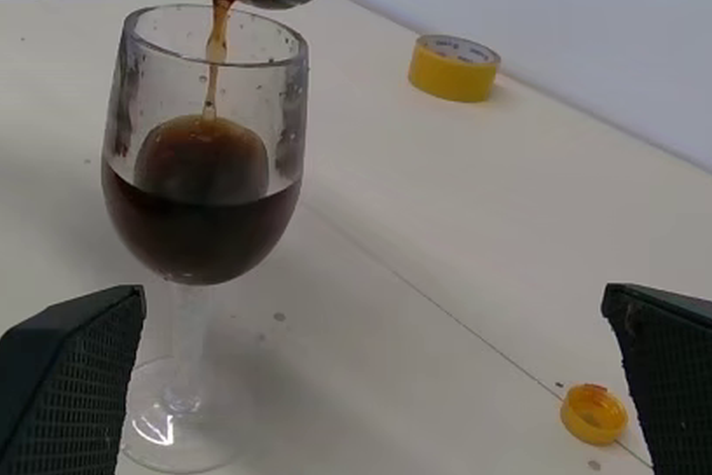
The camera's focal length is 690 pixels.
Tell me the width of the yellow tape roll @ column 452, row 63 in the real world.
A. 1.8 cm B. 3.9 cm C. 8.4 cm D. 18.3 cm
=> C. 8.4 cm
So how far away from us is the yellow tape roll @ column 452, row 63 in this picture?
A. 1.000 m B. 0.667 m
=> B. 0.667 m
